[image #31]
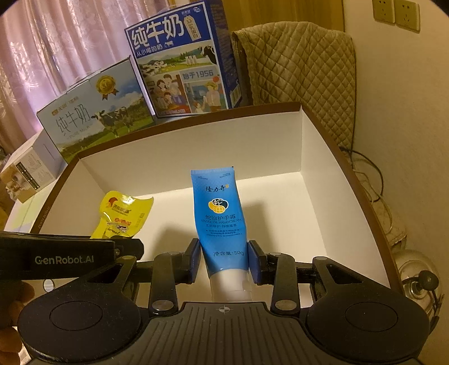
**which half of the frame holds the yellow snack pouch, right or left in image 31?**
Left

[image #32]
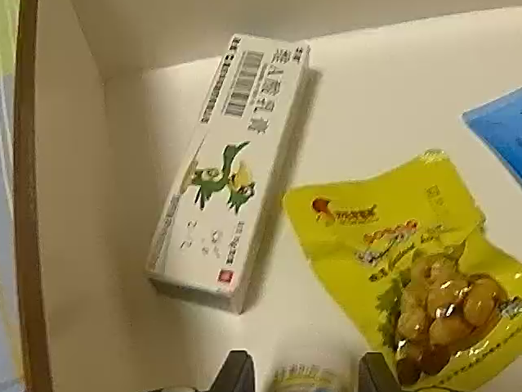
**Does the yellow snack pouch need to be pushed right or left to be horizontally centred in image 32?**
Left

